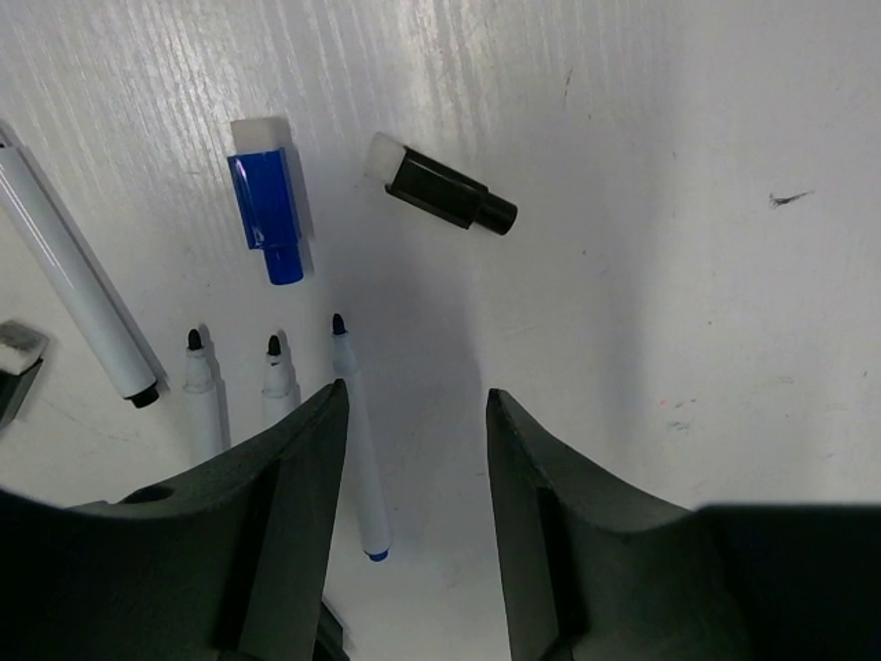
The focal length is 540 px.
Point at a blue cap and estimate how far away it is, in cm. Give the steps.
Position in the image: (262, 185)
Opposite edges: (255, 153), (282, 284)
Apparent span = sqrt((282 - 255)**2 + (284 - 153)**2) = 134 px
Physical span ~ 3.3 cm
Distance from the camera = focal length * physical span / apparent span = 540 * 3.3 / 134 = 13.3 cm
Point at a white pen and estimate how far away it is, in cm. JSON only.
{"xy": [359, 448], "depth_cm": 17.1}
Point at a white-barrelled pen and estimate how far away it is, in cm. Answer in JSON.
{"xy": [277, 393], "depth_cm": 15.8}
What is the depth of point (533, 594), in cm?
7.6
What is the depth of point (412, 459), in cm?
17.6
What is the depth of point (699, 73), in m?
0.141
